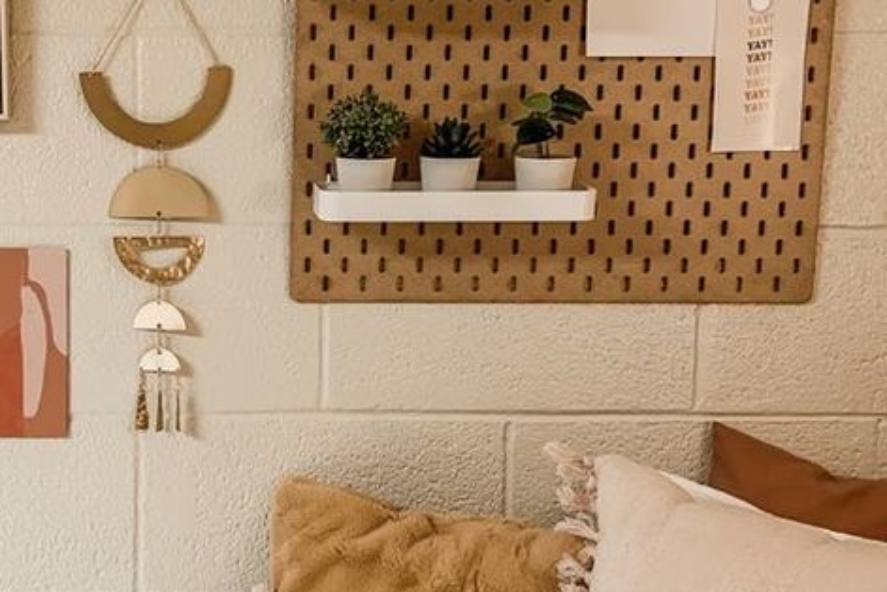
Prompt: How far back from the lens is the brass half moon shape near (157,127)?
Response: approximately 92.0 in

